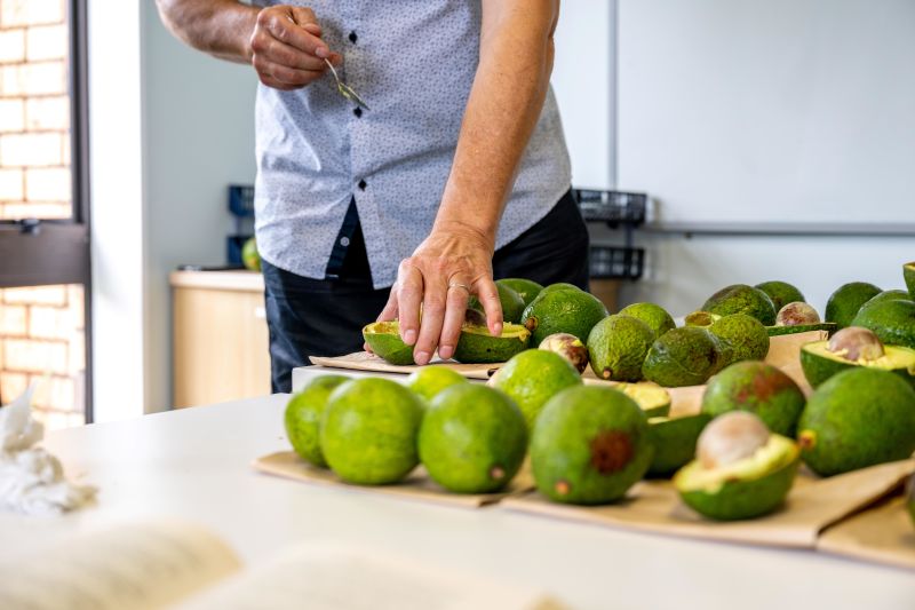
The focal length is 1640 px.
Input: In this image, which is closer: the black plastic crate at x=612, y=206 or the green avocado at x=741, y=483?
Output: green avocado
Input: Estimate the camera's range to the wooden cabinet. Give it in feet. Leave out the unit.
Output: 10.9
